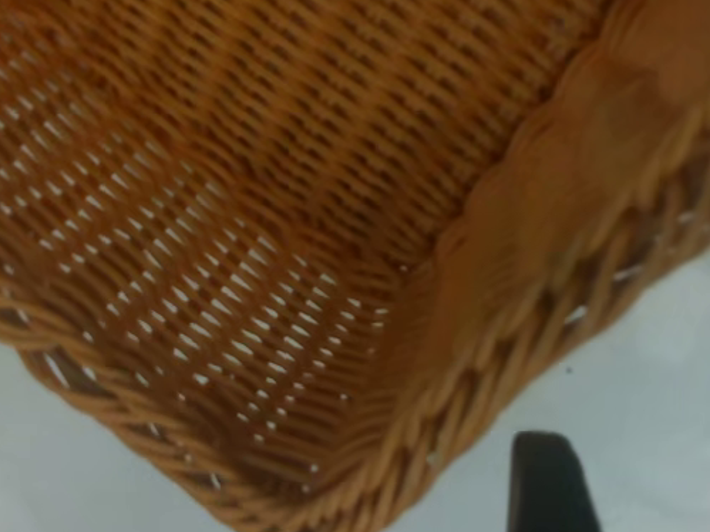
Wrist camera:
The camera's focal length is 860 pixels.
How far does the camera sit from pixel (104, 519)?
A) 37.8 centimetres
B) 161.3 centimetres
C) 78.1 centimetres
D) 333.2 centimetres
A) 37.8 centimetres
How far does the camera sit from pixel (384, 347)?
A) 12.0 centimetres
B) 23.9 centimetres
B) 23.9 centimetres
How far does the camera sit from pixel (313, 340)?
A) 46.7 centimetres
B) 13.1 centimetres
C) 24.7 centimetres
C) 24.7 centimetres
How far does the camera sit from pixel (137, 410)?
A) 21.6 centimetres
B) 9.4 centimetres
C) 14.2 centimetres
A) 21.6 centimetres
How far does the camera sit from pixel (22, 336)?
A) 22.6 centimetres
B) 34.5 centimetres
A) 22.6 centimetres
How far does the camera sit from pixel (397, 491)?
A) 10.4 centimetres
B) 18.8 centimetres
B) 18.8 centimetres
